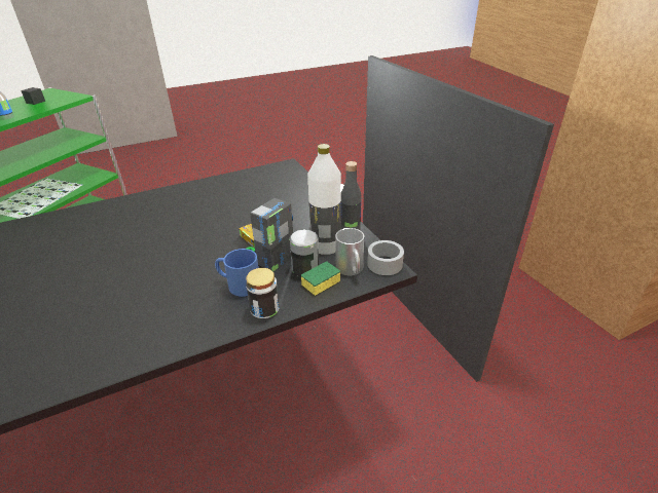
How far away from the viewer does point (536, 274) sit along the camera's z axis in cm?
214.7

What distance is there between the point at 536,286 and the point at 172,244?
66.48 inches

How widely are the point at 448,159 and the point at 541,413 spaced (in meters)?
0.959

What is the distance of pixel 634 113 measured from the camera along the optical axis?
1.538 metres

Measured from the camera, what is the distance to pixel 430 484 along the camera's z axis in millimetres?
1376

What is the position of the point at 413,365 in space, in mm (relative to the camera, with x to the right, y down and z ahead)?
(337, 472, 1754)

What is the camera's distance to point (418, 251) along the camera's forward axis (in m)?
1.795

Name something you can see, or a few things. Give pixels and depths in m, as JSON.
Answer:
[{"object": "jar", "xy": [262, 293], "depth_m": 1.008}, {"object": "bottle", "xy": [351, 199], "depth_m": 1.256}, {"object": "sponge", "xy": [321, 277], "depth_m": 1.128}, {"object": "mug", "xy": [238, 274], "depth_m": 1.087}]

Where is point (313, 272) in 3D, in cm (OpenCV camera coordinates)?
(-4.1, 6.8, 114.6)

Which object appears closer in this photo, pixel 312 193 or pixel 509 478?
pixel 312 193

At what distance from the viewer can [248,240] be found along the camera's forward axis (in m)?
1.315

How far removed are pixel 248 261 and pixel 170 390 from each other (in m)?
0.820

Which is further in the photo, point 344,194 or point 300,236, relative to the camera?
point 344,194

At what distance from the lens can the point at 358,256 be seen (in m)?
1.121

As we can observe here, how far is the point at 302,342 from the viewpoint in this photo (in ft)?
6.101

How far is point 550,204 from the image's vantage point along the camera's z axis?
1.960m

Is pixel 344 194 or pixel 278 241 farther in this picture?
pixel 344 194

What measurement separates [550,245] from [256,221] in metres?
1.494
